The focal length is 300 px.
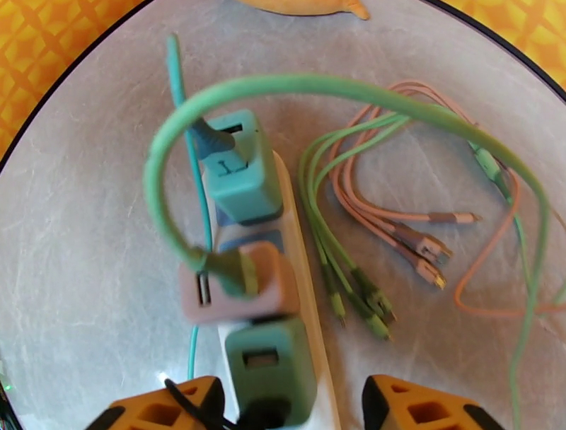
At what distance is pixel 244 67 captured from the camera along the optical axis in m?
0.23

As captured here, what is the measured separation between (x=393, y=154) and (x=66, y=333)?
29.6 centimetres

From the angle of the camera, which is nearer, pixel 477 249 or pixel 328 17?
pixel 477 249

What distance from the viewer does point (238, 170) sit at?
0.375ft

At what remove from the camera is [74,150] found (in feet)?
0.77

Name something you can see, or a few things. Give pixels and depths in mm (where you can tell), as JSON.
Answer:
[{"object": "dark-green square plug", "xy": [269, 368], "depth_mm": 94}, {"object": "grey table", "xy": [85, 234], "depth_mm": 204}, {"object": "white power strip", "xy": [306, 269]}]

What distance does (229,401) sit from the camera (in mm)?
159

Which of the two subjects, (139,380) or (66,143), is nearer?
(139,380)

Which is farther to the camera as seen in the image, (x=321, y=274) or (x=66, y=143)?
(x=66, y=143)

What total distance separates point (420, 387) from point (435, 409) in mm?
11

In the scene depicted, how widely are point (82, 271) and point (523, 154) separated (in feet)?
1.22

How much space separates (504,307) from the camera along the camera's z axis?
152mm

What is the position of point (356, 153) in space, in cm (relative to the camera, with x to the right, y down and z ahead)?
(4.3, -5.1, 19.1)

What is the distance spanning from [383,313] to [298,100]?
0.522 feet

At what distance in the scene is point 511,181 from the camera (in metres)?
0.17

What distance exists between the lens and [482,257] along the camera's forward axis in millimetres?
161

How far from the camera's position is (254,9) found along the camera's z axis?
25.3cm

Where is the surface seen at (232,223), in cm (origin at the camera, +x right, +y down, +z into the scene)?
(-3.2, -0.4, 15.7)
